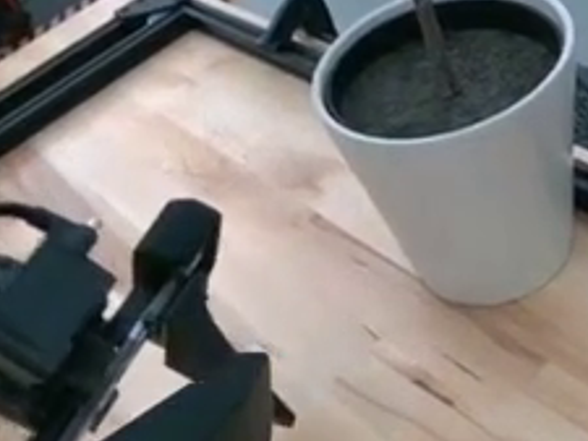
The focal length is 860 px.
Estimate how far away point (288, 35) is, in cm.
73.4
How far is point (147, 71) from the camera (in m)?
0.798
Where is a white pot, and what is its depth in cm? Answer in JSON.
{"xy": [471, 186], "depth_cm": 40.3}
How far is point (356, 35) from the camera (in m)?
0.464
